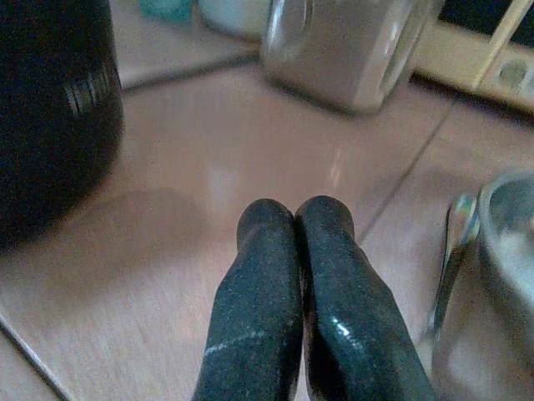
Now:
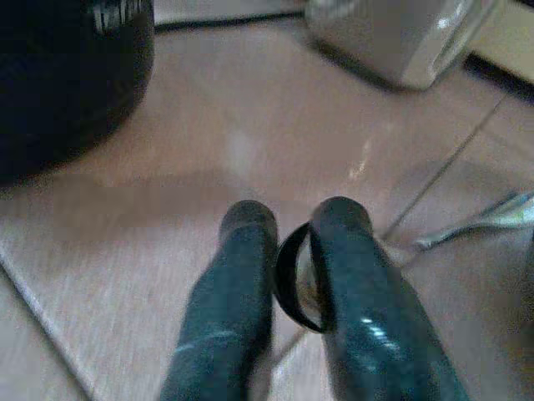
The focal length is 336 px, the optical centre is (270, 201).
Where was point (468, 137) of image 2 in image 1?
[421, 148]
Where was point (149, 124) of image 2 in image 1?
[126, 176]
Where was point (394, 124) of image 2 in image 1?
[352, 145]
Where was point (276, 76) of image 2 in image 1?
[239, 115]
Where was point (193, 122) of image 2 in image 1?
[167, 169]
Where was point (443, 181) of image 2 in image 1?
[403, 192]
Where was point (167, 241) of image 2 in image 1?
[154, 283]
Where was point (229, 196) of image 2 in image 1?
[207, 233]
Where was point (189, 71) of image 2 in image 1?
[158, 122]
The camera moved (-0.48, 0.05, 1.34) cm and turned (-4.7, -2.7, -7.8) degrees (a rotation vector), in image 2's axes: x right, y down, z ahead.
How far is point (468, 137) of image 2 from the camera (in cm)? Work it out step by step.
Same point in image 1: (421, 148)
Lens distortion: small
Without the rotation = (421, 148) rotated by (4.7, 2.7, 7.8) degrees = (451, 141)
Parallax in x = 451 - 468 = -17 px
Pixels from centre = 451 - 270 = 181 px
Depth = (focal length * move right - pixels from centre * move ahead) / parallax = (336 * (-0.48) - 181 * 1.34) / (-17) = (-161.28 - 242.54) / (-17) = -403.82 / (-17) = 23.8 cm
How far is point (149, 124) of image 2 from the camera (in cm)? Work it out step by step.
Same point in image 1: (126, 176)
Lens distortion: small
Without the rotation = (126, 176) rotated by (4.7, 2.7, 7.8) degrees = (149, 131)
Parallax in y = 131 - 124 = 7 px, too small to triangulate
Depth by eye ≈ 15.9 cm
